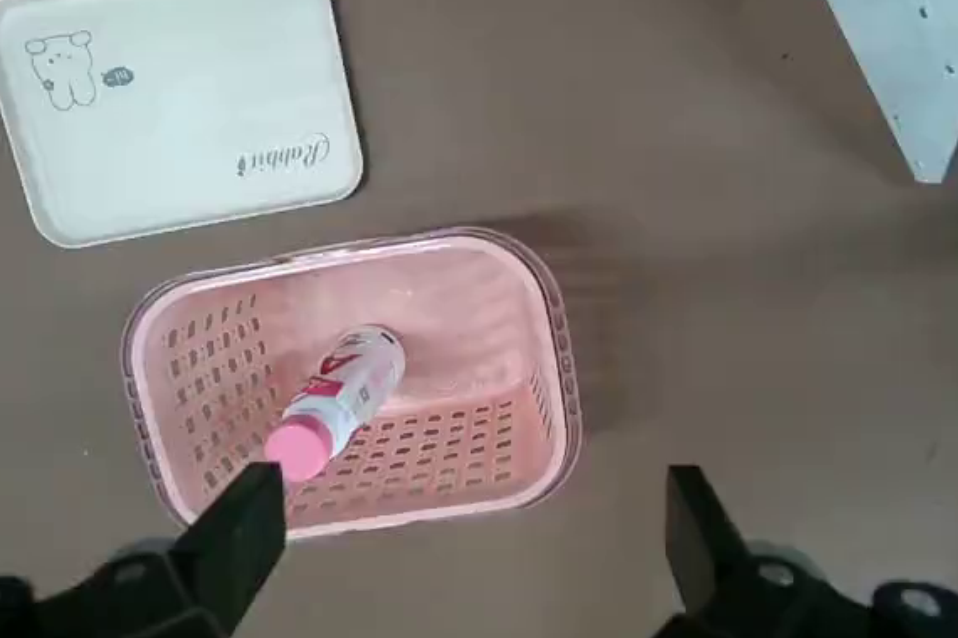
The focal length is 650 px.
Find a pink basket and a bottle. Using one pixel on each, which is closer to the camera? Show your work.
Pink basket: pixel (479, 430), depth ≈ 55.1 cm
Bottle: pixel (360, 375), depth ≈ 49.0 cm
Comparison: 49.0 < 55.1
Answer: bottle
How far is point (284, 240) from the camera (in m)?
0.593
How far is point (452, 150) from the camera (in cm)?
57.7
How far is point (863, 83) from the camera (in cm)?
56.1
